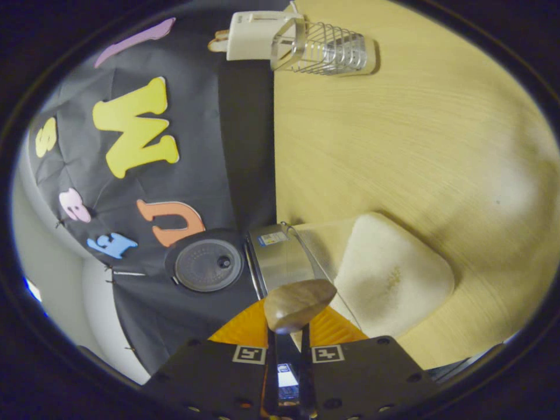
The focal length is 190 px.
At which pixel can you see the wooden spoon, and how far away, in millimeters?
(299,304), 93 millimeters

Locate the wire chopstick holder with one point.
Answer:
(326,51)

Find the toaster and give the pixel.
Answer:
(257, 35)

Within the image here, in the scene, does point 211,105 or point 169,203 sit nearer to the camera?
point 211,105

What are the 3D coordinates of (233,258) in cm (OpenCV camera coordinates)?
(-13.1, 15.1, 51.5)

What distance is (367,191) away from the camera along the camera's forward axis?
0.881ft

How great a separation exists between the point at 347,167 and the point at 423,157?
14.6cm

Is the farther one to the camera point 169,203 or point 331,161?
point 169,203

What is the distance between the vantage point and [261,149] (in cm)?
65.7

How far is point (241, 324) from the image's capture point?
93mm

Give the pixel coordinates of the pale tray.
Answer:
(391,283)

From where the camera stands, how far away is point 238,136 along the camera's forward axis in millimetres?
596

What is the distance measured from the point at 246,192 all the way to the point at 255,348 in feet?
2.343

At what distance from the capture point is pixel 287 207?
66.7 centimetres

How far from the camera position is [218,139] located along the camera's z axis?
0.574 metres

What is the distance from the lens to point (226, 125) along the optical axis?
1.820ft

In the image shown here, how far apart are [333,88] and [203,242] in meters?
0.476

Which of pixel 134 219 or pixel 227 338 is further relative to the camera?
pixel 134 219

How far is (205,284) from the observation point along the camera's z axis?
1.600 ft

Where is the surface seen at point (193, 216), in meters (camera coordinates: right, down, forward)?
(-0.357, 0.024, 0.738)

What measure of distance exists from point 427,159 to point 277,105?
0.518 meters
